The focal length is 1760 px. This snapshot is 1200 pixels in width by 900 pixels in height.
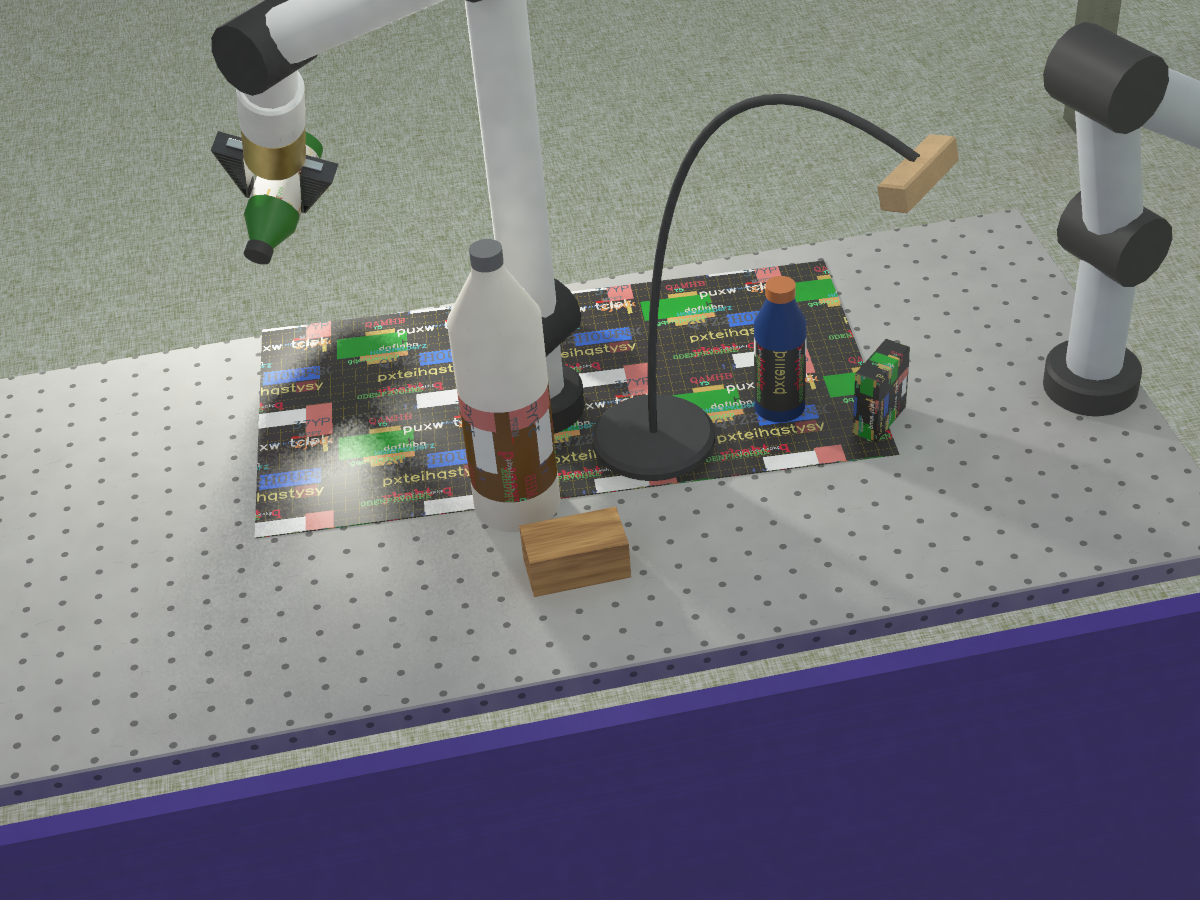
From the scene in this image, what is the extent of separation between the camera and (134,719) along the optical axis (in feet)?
5.25

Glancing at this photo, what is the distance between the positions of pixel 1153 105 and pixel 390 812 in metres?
0.92

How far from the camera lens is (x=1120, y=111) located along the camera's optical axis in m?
1.57

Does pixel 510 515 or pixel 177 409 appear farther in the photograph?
pixel 177 409

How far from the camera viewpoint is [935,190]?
10.952 feet

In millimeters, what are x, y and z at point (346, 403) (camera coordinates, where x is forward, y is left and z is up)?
(1924, 277, 51)

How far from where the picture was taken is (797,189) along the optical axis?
3.37m

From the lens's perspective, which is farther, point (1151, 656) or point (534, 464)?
point (534, 464)

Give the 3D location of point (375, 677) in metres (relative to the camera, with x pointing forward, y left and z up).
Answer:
(1.620, 0.207, -0.210)

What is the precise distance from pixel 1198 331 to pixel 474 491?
1.68 metres

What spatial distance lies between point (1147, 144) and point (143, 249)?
1.95 meters

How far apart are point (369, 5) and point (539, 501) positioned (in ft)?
1.64

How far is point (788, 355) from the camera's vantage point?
1797mm

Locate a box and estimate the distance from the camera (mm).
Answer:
(880, 390), 1777 mm

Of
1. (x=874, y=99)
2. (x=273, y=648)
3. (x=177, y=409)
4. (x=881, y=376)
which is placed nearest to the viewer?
(x=273, y=648)

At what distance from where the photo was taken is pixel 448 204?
11.175ft

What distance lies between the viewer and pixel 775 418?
1.85 meters

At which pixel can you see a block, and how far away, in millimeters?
[575, 551], 1664 millimeters

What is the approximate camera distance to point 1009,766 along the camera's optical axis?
156.5cm
